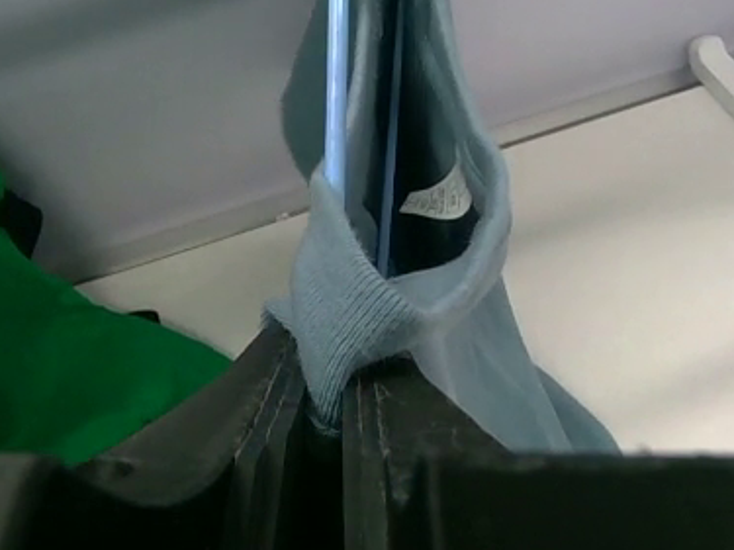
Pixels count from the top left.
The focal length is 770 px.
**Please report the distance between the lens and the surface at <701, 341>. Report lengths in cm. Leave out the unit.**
61.4

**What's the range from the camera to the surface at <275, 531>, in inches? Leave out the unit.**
3.2

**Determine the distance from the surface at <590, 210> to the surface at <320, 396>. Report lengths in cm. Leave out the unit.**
60.5

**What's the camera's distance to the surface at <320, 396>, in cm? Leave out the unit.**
11.0

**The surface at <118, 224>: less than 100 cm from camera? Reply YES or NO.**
YES.

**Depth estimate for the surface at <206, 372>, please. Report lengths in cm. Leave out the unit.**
59.4

